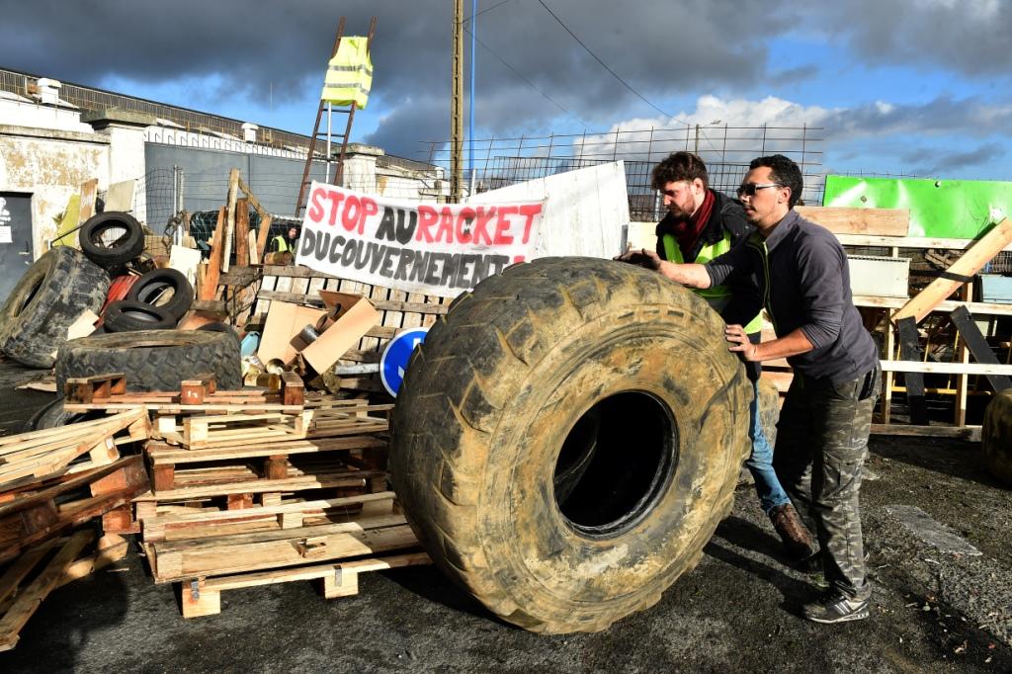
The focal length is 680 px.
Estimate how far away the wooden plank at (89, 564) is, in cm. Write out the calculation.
Endpoints: (56, 584), (128, 548)
Real size ~ 40.9 cm
Apparent size = sqrt((128 - 56)**2 + (584 - 548)**2) = 80 px
Depth = focal length * real size / apparent size = 680 * 40.9 / 80 = 347.6 cm
